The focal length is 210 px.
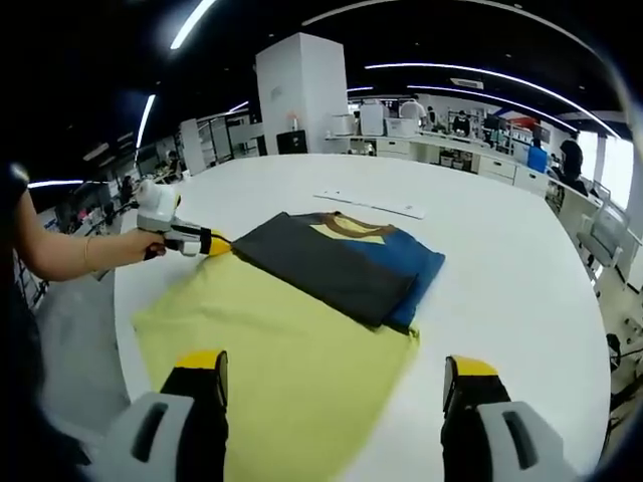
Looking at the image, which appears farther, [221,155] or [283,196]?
[221,155]

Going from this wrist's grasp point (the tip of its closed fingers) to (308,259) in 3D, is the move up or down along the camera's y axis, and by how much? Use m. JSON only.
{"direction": "up", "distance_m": 0.051}

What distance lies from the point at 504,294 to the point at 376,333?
0.197 m

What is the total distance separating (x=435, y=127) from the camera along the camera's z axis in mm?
4136

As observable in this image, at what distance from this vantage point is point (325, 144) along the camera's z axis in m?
2.773

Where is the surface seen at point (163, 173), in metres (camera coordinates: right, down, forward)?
(-4.354, -2.175, 3.905)

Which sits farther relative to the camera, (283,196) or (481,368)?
(283,196)

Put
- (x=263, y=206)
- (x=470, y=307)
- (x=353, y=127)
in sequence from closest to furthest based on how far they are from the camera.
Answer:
1. (x=470, y=307)
2. (x=263, y=206)
3. (x=353, y=127)

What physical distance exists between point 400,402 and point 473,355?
0.312ft

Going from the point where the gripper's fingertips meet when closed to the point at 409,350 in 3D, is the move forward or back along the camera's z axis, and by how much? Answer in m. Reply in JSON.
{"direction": "forward", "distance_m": 0.055}

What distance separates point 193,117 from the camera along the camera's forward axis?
414.8 centimetres

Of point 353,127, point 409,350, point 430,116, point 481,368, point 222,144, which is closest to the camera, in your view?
point 481,368

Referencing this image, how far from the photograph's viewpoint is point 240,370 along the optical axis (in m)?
0.177

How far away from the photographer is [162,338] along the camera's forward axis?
0.207 meters

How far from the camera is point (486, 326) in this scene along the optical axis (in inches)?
7.46

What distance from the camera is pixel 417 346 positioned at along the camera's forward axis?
18.7 centimetres

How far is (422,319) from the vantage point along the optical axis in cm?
21.8

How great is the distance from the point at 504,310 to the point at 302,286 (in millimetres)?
270

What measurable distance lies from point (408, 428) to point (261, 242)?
333 mm

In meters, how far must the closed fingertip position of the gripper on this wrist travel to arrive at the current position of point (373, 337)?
0.082

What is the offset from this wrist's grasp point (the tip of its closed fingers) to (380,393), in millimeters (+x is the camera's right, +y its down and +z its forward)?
(30, 58, 20)

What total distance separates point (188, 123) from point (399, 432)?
7099 millimetres

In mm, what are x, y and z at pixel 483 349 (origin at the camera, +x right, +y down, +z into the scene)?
(162, 99, 167)

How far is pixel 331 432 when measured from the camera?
124 mm

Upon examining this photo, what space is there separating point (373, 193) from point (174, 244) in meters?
0.466

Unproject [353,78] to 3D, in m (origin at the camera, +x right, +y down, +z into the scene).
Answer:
(0.621, -5.060, 4.430)

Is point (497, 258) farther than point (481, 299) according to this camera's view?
Yes
